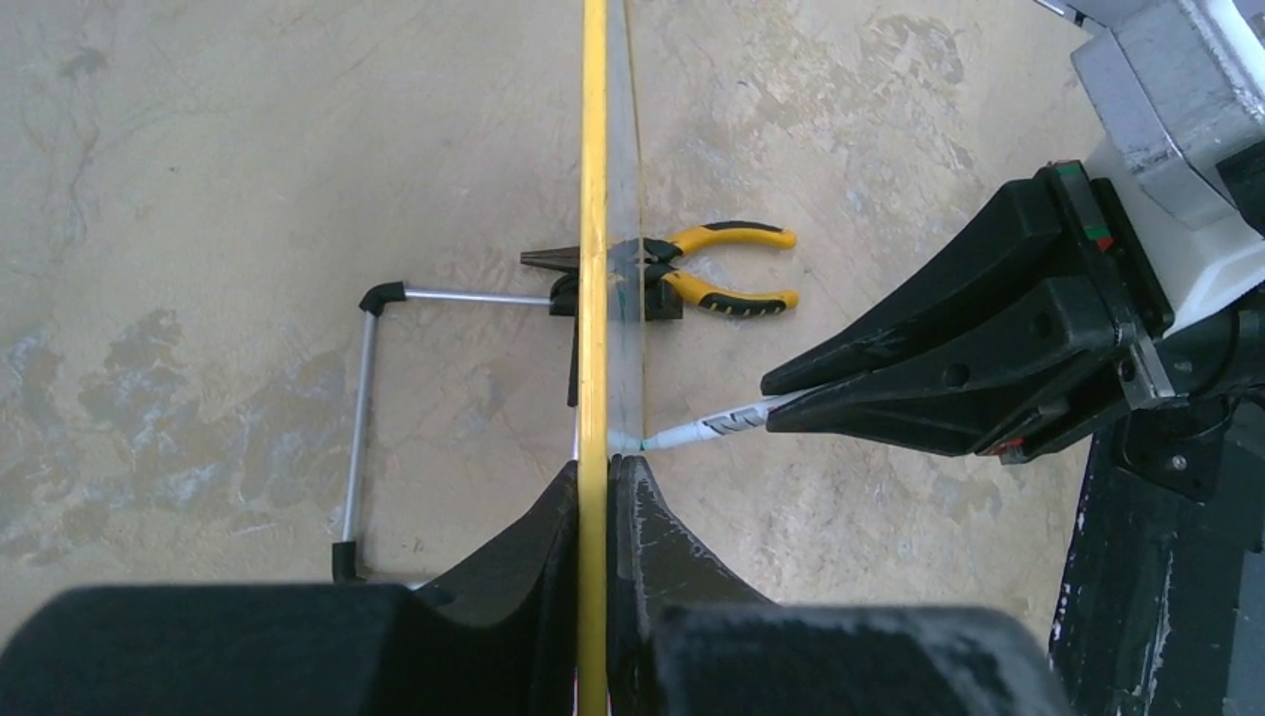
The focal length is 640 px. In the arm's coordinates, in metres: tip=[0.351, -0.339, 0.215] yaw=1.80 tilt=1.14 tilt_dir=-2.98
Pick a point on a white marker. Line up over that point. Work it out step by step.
White marker: at (740, 418)
Where the gripper would land: (607, 468)
Gap right in the picture ≈ 0.066 m
Gap up in the picture ≈ 0.037 m
Picture right, in the arm's axes = (cos(yaw), sin(yaw)) = (cos(1.80), sin(1.80)) = (-0.227, 0.974)
Picture up, in the arm's axes = (-sin(yaw), cos(yaw)) = (-0.974, -0.227)
Move = gap right × picture right + gap up × picture up = 0.066 × (-0.227, 0.974) + 0.037 × (-0.974, -0.227) = (-0.051, 0.056) m
Goal = tip + move = (0.351, -0.339) + (-0.051, 0.056) = (0.300, -0.283) m
Distance to move = √((-0.051)² + 0.056²) = 0.076 m
Already lined up (within 0.02 m)? 0.076 ≥ 0.02, so no
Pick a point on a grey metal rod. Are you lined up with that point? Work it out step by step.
Grey metal rod: at (370, 319)
Where the gripper would land: (607, 468)
Gap right in the picture ≈ -0.109 m
Gap up in the picture ≈ 0.099 m
Picture right, in the arm's axes = (cos(yaw), sin(yaw)) = (cos(1.80), sin(1.80)) = (-0.227, 0.974)
Picture up, in the arm's axes = (-sin(yaw), cos(yaw)) = (-0.974, -0.227)
Move = gap right × picture right + gap up × picture up = -0.109 × (-0.227, 0.974) + 0.099 × (-0.974, -0.227) = (-0.072, -0.129) m
Goal = tip + move = (0.351, -0.339) + (-0.072, -0.129) = (0.279, -0.468) m
Distance to move = √((-0.072)² + (-0.129)²) = 0.148 m
Lined up (within 0.02 m)? 0.148 ≥ 0.02, so no
